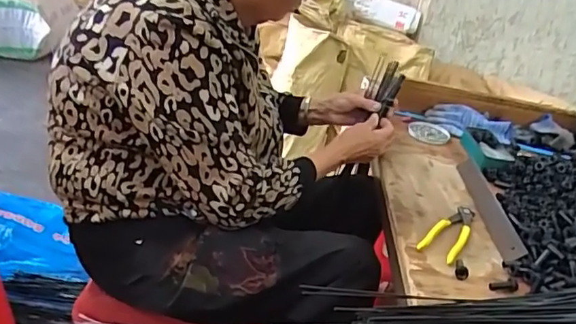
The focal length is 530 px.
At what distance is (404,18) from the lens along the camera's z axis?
2.569 metres

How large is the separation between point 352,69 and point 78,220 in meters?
1.516

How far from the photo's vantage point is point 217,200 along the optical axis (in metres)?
0.807

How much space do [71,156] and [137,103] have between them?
177 millimetres

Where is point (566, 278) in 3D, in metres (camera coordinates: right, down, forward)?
(0.386, 0.161, 0.706)

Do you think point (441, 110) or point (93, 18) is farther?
point (441, 110)

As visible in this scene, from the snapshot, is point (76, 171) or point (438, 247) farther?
point (76, 171)

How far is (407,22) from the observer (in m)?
2.577

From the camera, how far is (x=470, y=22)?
252.2 cm

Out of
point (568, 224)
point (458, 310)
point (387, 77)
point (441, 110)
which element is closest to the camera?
point (458, 310)

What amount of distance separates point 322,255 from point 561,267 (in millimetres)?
345

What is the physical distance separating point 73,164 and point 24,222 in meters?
1.004

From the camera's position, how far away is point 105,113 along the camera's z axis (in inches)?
32.23

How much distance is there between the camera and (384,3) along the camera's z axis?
101.63 inches

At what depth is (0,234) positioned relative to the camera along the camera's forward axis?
168.5cm

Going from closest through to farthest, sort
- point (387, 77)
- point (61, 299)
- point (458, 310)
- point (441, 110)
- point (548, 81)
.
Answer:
point (458, 310) < point (387, 77) < point (441, 110) < point (61, 299) < point (548, 81)

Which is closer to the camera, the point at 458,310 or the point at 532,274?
the point at 458,310

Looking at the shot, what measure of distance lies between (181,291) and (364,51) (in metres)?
1.562

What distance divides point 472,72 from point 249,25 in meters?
1.963

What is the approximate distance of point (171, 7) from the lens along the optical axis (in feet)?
2.444

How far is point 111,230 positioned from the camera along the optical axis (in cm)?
85.8

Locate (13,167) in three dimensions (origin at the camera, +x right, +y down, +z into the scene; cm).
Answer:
(-102.8, 2.2, 211.7)

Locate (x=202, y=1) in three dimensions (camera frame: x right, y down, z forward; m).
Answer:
(-0.118, -0.225, 0.778)
